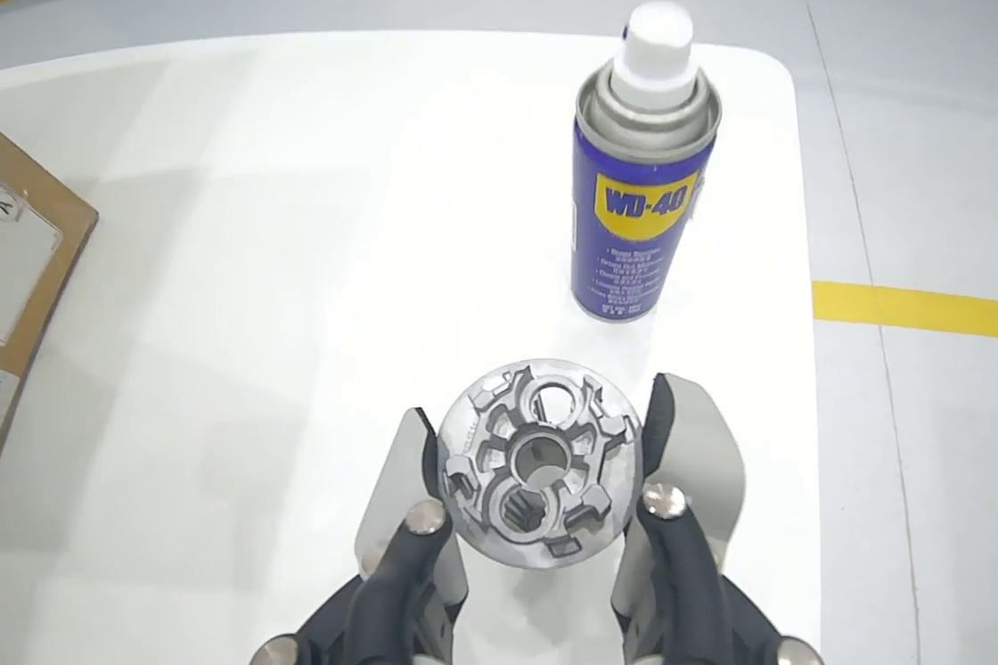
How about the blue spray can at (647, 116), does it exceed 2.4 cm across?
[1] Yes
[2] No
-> 1
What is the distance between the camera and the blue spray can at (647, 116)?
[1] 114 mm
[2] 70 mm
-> 1
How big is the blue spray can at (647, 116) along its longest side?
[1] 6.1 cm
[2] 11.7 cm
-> 2
